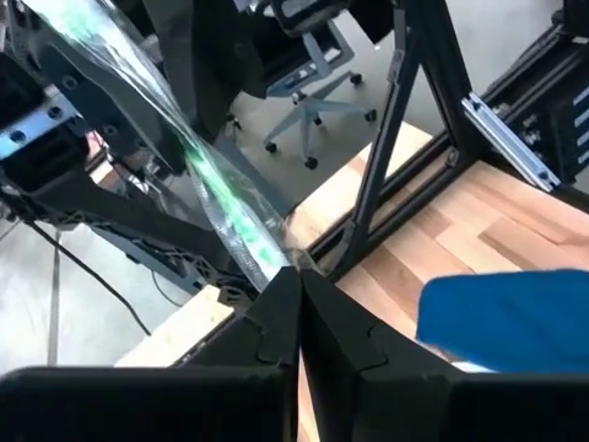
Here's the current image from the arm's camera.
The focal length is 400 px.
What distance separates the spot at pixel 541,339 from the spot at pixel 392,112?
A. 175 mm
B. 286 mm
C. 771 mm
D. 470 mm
B
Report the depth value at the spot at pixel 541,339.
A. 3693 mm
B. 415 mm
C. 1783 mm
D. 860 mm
B
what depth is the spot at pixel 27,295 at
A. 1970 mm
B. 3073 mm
B
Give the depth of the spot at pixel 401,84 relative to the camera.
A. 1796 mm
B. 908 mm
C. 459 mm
C
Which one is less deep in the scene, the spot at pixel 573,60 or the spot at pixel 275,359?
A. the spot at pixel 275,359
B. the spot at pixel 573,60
A
